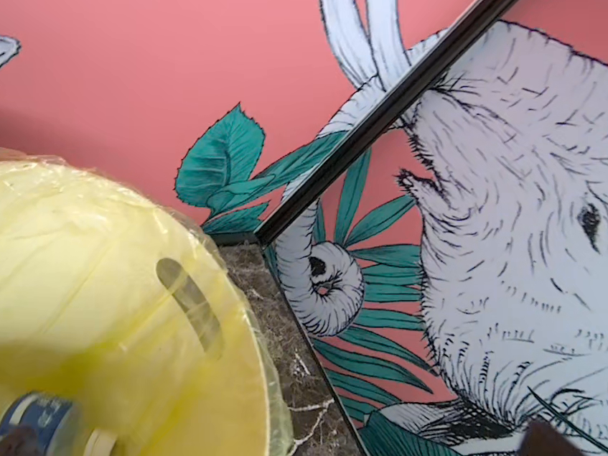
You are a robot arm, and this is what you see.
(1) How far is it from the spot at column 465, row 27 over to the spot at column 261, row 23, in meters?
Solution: About 0.361m, straight-line.
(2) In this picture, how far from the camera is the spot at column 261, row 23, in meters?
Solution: Roughly 0.541m.
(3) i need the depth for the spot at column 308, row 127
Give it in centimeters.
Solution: 76.9cm from the camera.
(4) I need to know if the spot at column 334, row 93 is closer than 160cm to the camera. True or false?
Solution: True
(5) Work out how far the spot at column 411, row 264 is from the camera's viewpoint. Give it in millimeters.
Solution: Somewhere near 833mm.
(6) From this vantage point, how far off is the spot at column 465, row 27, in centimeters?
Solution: Close to 73.4cm.
